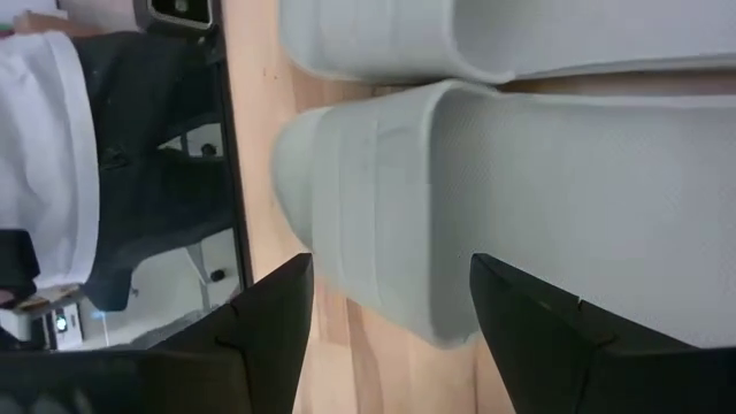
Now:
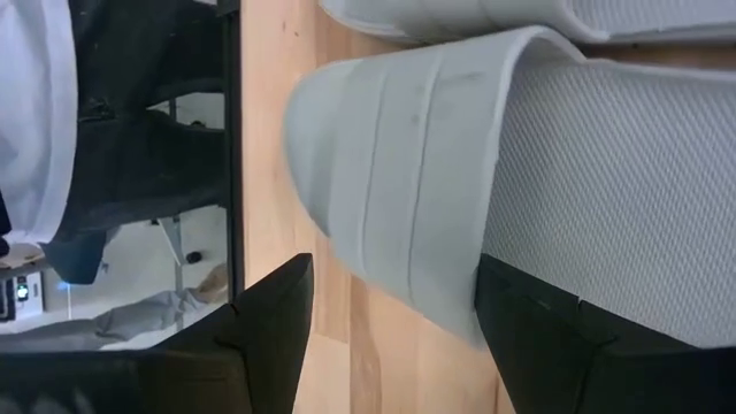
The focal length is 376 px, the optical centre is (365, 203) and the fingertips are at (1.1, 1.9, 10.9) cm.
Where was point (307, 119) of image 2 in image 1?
[288, 156]
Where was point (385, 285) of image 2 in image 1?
[362, 298]
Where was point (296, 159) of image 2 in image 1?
[284, 193]
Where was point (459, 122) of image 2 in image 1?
[396, 165]
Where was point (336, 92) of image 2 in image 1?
[307, 134]
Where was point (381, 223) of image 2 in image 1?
[351, 246]
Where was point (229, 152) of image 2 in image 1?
[230, 183]
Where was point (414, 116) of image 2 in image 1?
[365, 164]
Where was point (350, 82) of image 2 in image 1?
[318, 131]
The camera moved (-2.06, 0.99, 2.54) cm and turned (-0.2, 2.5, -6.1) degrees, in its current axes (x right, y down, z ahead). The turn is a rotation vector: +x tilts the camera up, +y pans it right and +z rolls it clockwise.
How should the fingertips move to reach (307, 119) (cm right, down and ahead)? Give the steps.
In image 1: (288, 156)
Lens distortion: small
Corrected for the turn = (288, 156) rotated by (0.2, -2.5, 6.1) degrees = (276, 145)
Parallax in x = 276 - 307 = -31 px
Pixels from centre = 276 - 365 = -89 px
Depth = (focal length * move right - pixels from centre * move ahead) / parallax = (376 * (-2.06) - (-89) * 2.54) / (-31) = (-774.56 - (-226.06)) / (-31) = -548.5 / (-31) = 17.7 cm
Right of the camera = (x - centre x) * depth / focal length = (307 - 365) * 17.7 / 376 = -2.7 cm
Down from the camera = (y - centre y) * depth / focal length = (119 - 203) * 17.7 / 376 = -4.0 cm
Offset = (right, down, depth) - fingertips = (-2.7, -4.0, 17.7) - (1.1, 1.9, 10.9) = (-3.8, -5.9, 6.8) cm
Between the fingers? no
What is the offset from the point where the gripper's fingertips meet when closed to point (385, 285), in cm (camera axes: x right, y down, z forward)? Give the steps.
In image 1: (362, 298)
Lens distortion: small
Corrected for the turn = (362, 298) rotated by (0.2, -2.5, 6.1) degrees = (336, 295)
Parallax in x = 336 - 385 = -49 px
Pixels from centre = 336 - 365 = -29 px
Depth = (focal length * move right - pixels from centre * move ahead) / parallax = (376 * (-2.06) - (-29) * 2.54) / (-49) = (-774.56 - (-73.66)) / (-49) = -700.9 / (-49) = 14.3 cm
Right of the camera = (x - centre x) * depth / focal length = (385 - 365) * 14.3 / 376 = 0.8 cm
Down from the camera = (y - centre y) * depth / focal length = (285 - 203) * 14.3 / 376 = 3.1 cm
Offset = (right, down, depth) - fingertips = (0.8, 3.1, 14.3) - (1.1, 1.9, 10.9) = (-0.3, 1.2, 3.4) cm
Between the fingers? no
